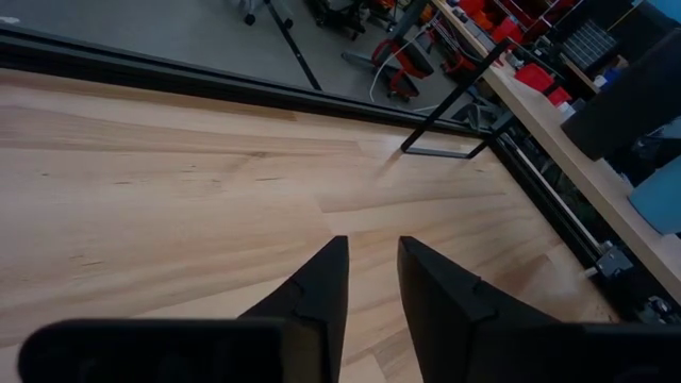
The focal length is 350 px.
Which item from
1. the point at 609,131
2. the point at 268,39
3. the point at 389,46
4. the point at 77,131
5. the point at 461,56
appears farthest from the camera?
the point at 461,56

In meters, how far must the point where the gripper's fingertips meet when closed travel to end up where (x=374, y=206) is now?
0.25

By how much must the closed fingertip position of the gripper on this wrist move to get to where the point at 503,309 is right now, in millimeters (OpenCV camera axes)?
(19, 2, -48)

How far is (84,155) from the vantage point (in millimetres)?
217

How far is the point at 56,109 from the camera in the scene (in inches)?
8.86

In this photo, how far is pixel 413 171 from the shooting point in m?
0.45

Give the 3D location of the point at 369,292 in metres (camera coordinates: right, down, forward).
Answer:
(0.022, 0.080, 0.284)

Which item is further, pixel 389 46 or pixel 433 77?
pixel 433 77

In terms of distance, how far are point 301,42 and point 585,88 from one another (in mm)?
2743

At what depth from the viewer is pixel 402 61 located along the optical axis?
277.0 centimetres

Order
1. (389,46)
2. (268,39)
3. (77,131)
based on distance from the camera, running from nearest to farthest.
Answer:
(77,131)
(268,39)
(389,46)

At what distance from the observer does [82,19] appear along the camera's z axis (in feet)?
4.61

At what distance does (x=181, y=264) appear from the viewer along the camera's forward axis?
0.689ft

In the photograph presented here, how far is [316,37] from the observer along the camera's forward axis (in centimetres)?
266.7

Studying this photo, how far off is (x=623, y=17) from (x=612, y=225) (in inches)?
168.66

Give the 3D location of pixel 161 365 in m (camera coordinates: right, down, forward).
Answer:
(-0.019, 0.018, 0.036)

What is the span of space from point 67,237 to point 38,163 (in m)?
0.05

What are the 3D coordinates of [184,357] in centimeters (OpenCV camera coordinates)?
(-1.7, 1.7, 3.6)

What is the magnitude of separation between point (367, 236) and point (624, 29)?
439.0 cm

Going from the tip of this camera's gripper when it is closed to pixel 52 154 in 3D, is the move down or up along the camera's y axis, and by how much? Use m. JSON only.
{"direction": "up", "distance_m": 0.043}

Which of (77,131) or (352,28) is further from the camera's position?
(352,28)

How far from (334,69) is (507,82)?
226.9cm

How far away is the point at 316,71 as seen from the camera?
2315 millimetres

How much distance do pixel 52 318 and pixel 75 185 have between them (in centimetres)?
7.9

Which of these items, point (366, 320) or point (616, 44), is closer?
point (366, 320)

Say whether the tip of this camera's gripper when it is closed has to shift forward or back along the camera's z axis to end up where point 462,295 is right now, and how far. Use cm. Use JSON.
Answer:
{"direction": "back", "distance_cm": 4.2}

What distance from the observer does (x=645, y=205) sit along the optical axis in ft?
1.17
